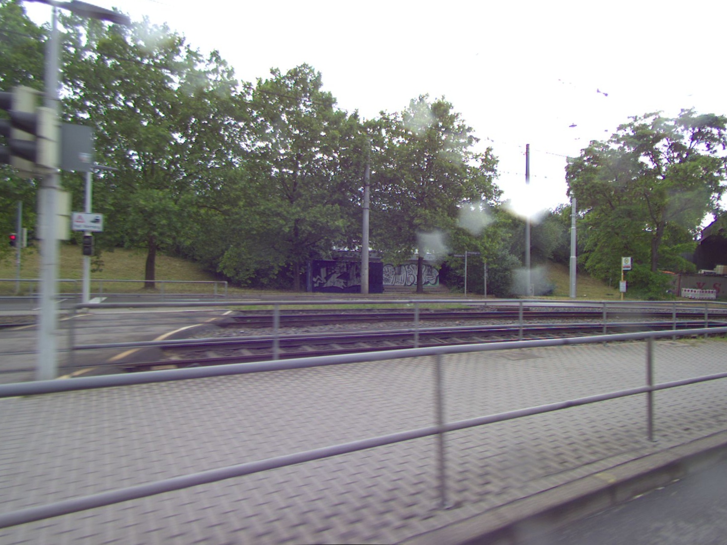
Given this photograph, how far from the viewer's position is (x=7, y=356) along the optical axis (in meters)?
6.26

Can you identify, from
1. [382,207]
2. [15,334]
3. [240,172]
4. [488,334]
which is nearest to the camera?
[15,334]

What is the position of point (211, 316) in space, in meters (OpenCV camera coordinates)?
(-4.18, 1.15, 12.13)

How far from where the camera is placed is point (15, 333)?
8229 mm

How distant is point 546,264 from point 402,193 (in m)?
38.1

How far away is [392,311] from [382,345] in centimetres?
806

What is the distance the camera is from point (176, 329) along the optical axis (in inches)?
363

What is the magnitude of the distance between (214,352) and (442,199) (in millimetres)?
27856

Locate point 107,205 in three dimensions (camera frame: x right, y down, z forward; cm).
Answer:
(-1277, -324, 2200)

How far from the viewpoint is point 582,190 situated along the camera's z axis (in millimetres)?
39509

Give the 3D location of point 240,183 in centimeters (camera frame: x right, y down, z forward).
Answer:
(-732, -507, 2632)

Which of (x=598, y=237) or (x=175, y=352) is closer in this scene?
(x=175, y=352)

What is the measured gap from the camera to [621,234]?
41132mm

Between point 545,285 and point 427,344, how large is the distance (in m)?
43.0

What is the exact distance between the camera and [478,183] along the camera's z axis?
1354 inches

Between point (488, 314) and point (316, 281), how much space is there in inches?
838

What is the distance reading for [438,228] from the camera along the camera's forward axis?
3068cm

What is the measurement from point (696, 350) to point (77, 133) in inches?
437

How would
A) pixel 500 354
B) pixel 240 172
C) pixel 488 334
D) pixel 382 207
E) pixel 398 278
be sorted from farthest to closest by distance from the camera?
pixel 398 278 → pixel 382 207 → pixel 240 172 → pixel 488 334 → pixel 500 354

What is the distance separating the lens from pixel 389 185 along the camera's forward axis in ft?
118

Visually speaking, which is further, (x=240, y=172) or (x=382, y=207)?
(x=382, y=207)

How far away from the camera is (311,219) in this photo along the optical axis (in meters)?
26.7

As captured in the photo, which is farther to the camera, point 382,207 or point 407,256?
point 407,256
